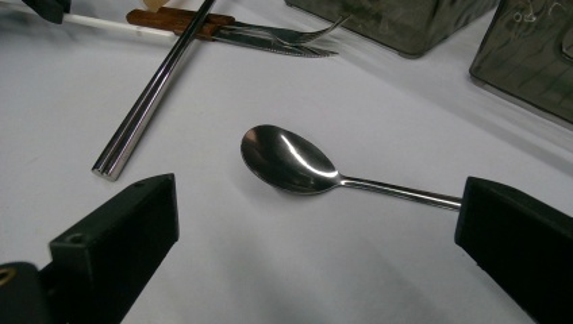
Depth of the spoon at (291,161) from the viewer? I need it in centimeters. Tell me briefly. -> The spoon at (291,161) sits 14.2 centimeters from the camera.
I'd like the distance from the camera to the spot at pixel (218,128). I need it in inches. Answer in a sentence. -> In camera coordinates, the spot at pixel (218,128) has a depth of 7.1 inches.
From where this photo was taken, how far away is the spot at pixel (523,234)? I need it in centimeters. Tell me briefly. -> The spot at pixel (523,234) sits 6.9 centimeters from the camera.
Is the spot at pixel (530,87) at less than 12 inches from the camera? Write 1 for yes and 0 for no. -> 1
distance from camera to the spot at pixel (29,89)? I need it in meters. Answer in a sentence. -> Relative to the camera, the spot at pixel (29,89) sits at a depth of 0.235 meters.
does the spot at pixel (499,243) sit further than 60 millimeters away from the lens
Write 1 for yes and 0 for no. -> 1
